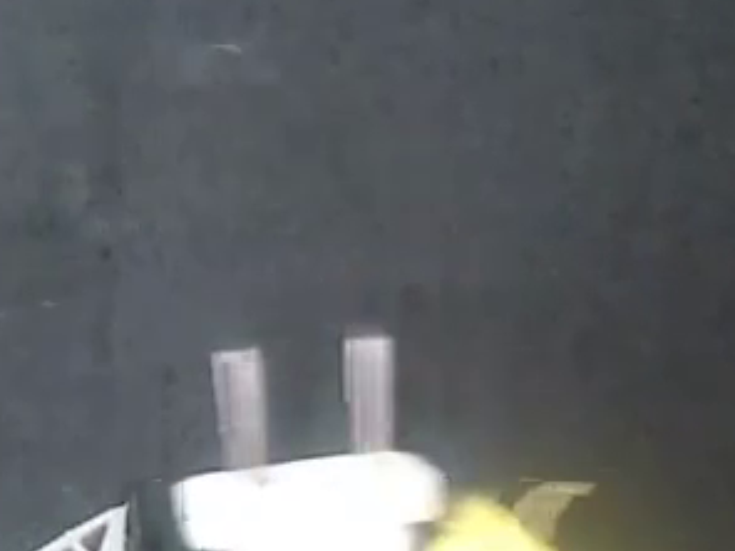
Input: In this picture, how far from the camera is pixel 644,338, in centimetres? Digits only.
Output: 12.3
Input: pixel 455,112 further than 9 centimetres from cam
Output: Yes
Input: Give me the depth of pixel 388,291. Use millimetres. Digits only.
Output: 124
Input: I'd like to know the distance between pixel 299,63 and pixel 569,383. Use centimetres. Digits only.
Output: 4.5
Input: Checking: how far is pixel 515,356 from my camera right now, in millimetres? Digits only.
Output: 123
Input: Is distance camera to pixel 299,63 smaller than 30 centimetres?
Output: Yes
